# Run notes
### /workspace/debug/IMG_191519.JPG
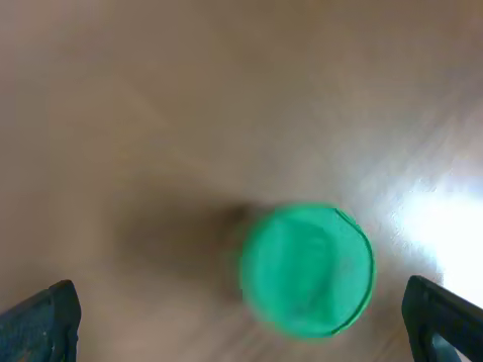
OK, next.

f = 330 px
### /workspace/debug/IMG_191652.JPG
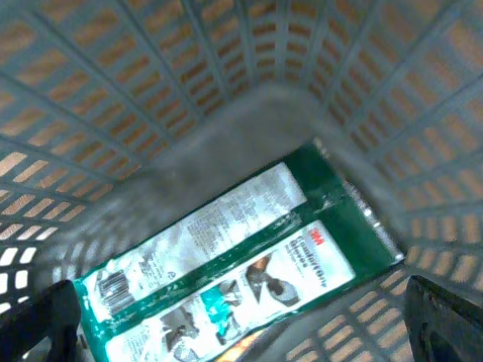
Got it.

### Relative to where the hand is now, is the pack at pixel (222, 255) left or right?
Left

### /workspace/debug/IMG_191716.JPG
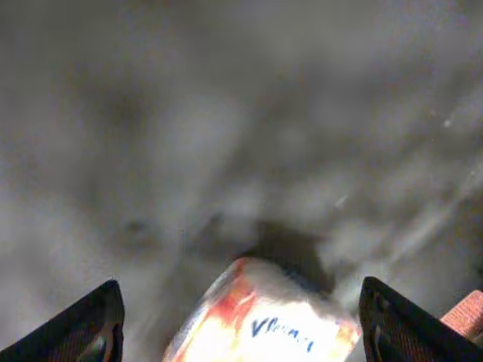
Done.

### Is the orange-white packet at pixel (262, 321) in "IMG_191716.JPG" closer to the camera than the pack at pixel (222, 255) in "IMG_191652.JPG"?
Yes

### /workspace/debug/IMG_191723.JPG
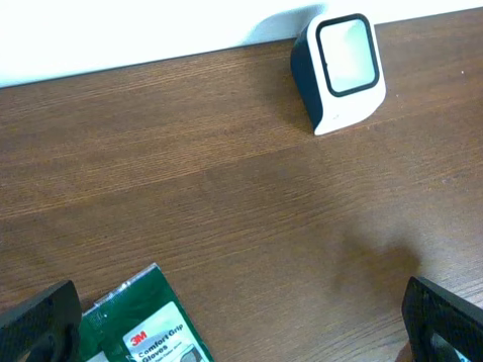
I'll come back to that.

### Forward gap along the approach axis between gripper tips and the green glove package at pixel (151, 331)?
6.4 in

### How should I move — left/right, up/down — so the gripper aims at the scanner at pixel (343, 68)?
4.5 in to the right; 0.9 in up

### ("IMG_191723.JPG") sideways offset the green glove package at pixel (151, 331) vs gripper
3.7 in to the left

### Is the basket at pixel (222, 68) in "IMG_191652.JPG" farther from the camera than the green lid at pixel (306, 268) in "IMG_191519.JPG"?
Yes

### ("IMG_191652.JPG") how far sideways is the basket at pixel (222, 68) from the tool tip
0.7 in to the left

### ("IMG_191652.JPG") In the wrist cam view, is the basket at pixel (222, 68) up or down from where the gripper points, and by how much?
1.4 in up

